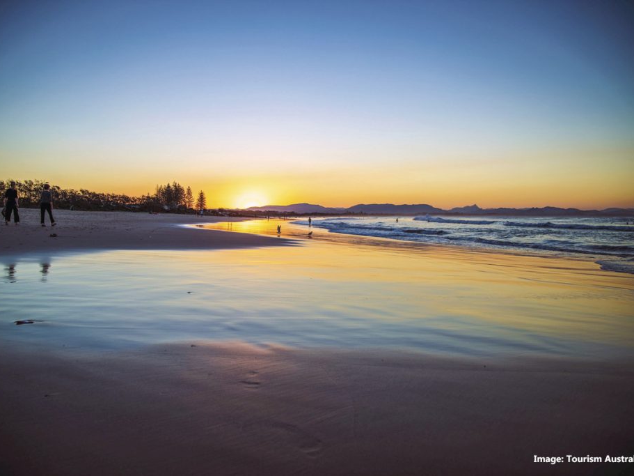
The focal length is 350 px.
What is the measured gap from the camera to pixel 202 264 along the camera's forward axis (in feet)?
26.3

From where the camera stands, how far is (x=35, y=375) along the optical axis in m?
2.23

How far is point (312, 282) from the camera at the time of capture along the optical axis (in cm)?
636

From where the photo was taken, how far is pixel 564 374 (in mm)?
2751

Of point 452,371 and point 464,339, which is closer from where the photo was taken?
point 452,371

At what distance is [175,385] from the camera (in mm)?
2227

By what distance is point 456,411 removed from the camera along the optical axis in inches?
83.5

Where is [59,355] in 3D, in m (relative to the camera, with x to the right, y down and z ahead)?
(-1.98, 0.90, 2.57)

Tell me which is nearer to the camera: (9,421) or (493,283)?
(9,421)

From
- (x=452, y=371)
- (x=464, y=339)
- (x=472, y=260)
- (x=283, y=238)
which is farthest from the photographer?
(x=283, y=238)

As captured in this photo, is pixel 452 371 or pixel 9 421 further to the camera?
pixel 452 371

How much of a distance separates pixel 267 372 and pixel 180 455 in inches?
38.4

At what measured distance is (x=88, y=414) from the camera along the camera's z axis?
1.84m

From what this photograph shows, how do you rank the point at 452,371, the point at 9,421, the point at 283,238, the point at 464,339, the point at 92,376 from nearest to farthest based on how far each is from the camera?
the point at 9,421, the point at 92,376, the point at 452,371, the point at 464,339, the point at 283,238

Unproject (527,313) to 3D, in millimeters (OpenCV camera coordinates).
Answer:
(2810, 1007, 4734)

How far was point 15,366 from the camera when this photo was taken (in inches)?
92.0

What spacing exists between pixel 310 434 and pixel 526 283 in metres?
7.04

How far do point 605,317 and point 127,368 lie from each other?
18.5ft

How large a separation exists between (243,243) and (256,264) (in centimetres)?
631

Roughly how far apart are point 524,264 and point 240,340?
35.1 feet

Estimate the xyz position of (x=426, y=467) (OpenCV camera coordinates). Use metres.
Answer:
(0.50, 1.06, 1.62)

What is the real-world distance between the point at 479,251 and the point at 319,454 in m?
16.2

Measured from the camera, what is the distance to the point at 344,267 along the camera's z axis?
8636 millimetres
